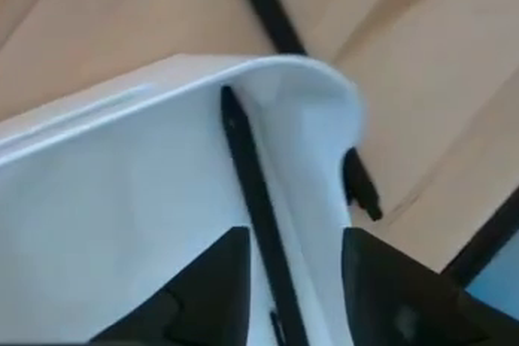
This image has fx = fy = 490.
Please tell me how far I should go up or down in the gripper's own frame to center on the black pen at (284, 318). 8.0 cm down
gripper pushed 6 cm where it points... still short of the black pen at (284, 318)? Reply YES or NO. YES
